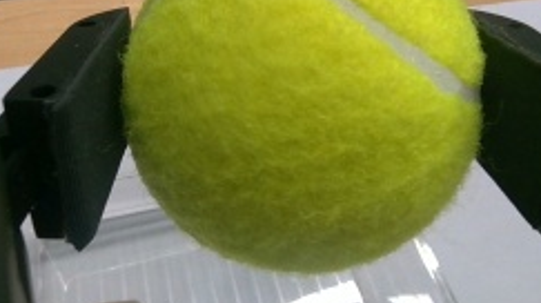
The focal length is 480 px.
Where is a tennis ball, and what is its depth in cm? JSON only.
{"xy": [303, 56], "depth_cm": 7.7}
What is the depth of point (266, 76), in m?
0.078
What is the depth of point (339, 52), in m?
0.077
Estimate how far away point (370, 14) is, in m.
0.079
